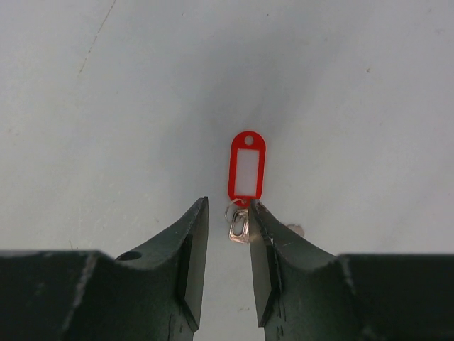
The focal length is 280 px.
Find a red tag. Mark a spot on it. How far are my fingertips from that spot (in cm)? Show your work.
Where the fingertips would meet: at (227, 203), depth: about 14.9 cm
Red tag: at (246, 170), depth: about 19.0 cm
Forward = object depth - fingertip depth = 19.0 - 14.9 = 4.1 cm
Right of the fingertips: about 1.2 cm
Down from the fingertips: about -1.8 cm
Straight-line distance = sqrt(forward^2 + right^2 + down^2) = sqrt(4.1^2 + 1.2^2 + (-1.8)^2) = 4.6 cm
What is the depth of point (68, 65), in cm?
16.3
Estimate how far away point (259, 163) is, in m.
0.191
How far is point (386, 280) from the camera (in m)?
0.032
